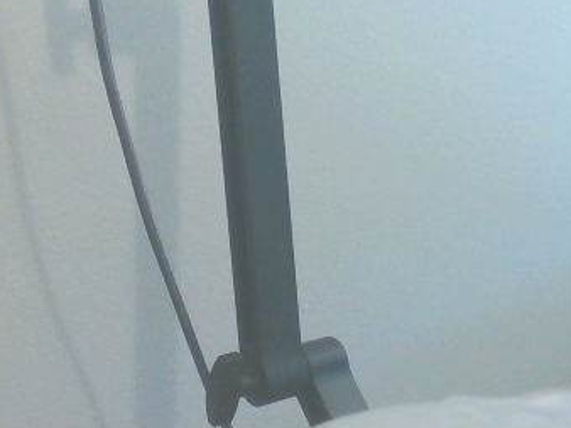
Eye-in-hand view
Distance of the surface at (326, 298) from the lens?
about 70.8cm
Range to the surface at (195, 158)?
about 64.1cm
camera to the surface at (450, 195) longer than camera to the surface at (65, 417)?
yes
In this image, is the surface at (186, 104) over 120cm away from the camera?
no
